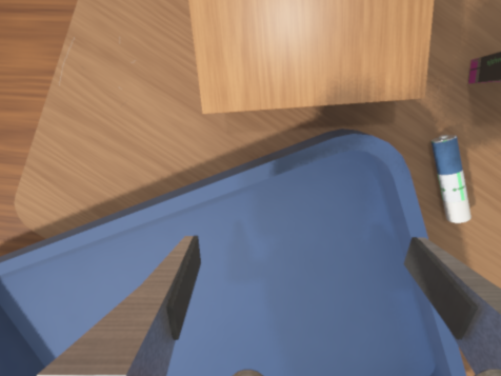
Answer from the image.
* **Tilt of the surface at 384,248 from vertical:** 90 degrees
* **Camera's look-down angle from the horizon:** 70 degrees
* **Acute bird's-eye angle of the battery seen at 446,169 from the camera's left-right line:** 70 degrees
